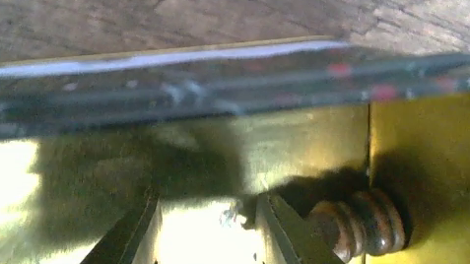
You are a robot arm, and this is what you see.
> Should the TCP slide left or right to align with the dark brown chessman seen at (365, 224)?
right
